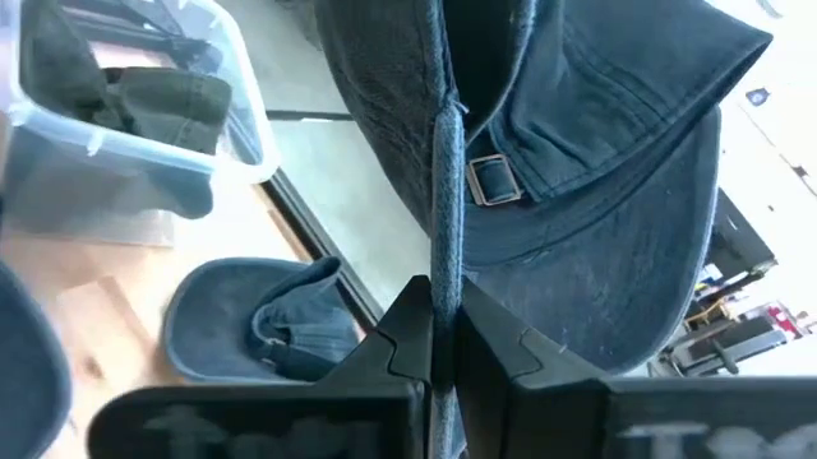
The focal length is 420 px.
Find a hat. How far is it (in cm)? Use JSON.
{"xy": [259, 323], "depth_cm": 41.1}
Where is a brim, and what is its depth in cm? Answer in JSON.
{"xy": [35, 383], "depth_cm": 26.1}
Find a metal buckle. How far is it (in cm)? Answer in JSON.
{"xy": [480, 203], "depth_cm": 17.3}
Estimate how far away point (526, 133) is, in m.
0.17
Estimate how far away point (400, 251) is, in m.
2.36
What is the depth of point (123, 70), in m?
0.38
